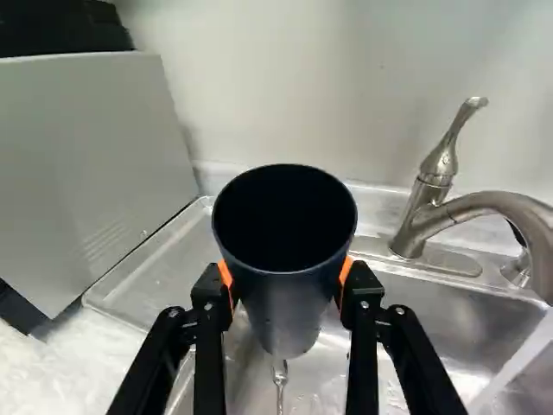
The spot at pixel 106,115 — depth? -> That's 29.6 cm.
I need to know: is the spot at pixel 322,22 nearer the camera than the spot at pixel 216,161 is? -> Yes.
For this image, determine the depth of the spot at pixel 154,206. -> 40.5 cm, roughly.
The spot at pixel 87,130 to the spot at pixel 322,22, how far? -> Close to 38.7 cm.
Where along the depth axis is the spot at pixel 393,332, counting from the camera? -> Roughly 11.2 cm from the viewpoint.
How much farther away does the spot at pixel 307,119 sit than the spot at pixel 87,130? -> 13.9 cm behind.
